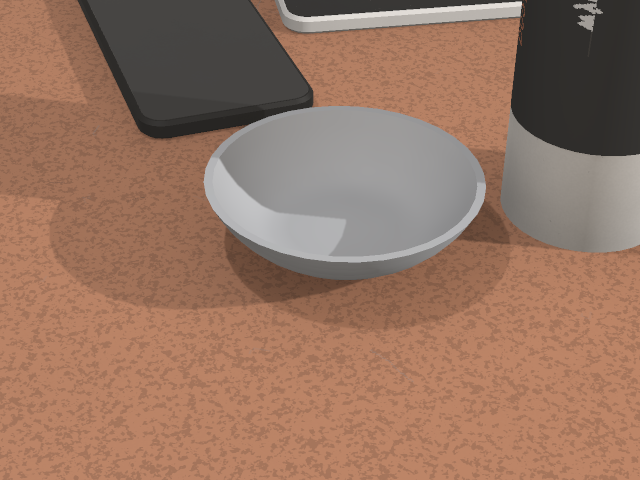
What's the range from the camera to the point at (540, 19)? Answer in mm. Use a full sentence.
The point at (540, 19) sits 441 mm from the camera.
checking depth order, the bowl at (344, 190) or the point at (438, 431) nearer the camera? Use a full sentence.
Between the point at (438, 431) and the bowl at (344, 190), the nearer to the camera turns out to be the point at (438, 431).
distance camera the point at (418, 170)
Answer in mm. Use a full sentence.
The depth at the point at (418, 170) is 496 mm.
